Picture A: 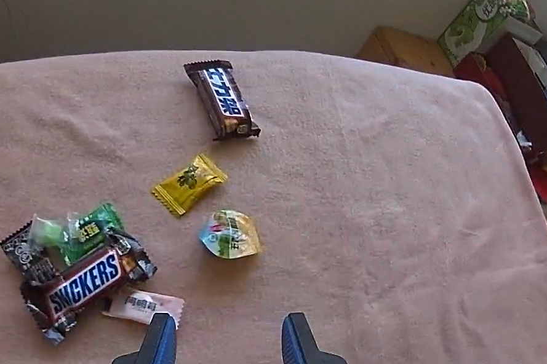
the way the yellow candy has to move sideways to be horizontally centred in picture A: right.
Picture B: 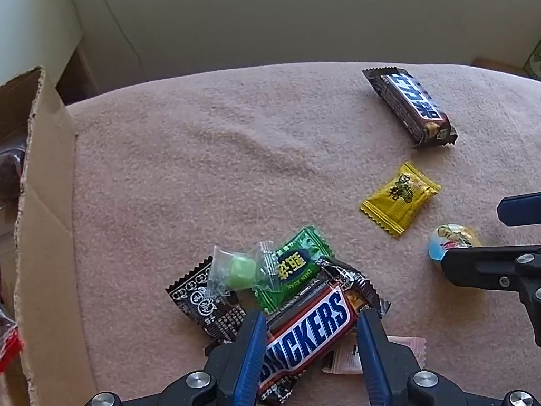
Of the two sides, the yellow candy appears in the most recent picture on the right.
